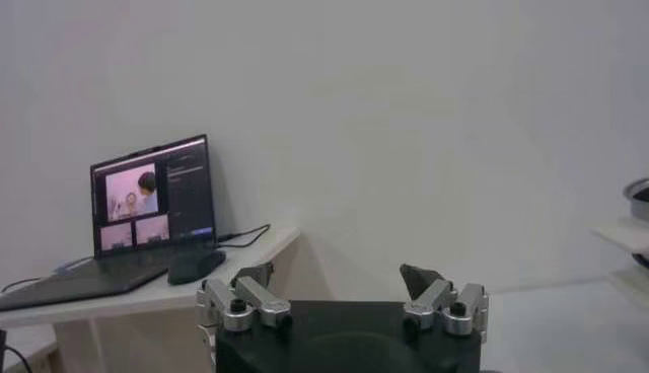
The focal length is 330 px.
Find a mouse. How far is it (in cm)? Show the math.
Position in the image: (195, 264)
Edges: (169, 269), (222, 262)
Apparent size = sqrt((222 - 169)**2 + (269 - 262)**2) = 53 px
Actual size ~ 8.0 cm
Depth = focal length * actual size / apparent size = 330 * 8.0 / 53 = 49.8 cm
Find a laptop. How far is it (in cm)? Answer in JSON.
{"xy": [154, 223], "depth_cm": 76.9}
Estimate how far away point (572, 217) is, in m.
0.628
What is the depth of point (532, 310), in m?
0.583
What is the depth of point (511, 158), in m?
0.640
